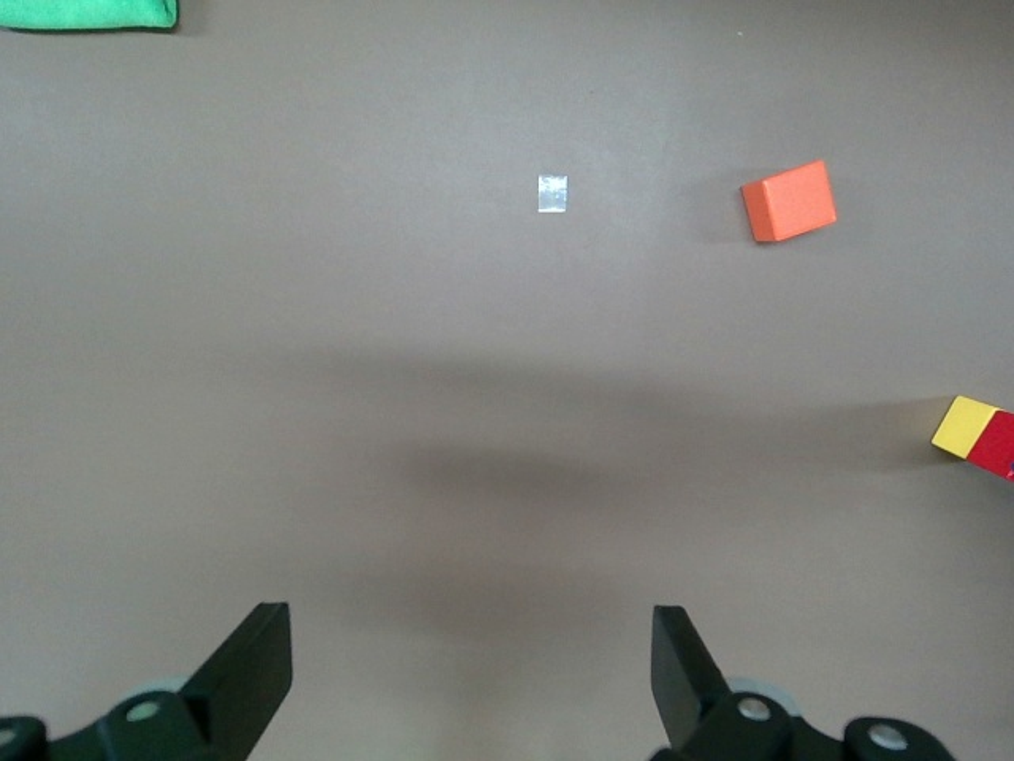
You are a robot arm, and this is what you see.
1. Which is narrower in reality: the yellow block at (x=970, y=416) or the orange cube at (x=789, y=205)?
yellow block
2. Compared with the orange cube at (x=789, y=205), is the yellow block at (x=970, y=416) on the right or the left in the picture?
right
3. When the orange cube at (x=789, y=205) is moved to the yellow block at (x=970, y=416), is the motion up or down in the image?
down
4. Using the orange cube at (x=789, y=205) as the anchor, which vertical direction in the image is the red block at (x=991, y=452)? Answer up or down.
down
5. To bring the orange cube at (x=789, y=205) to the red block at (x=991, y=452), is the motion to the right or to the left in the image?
right
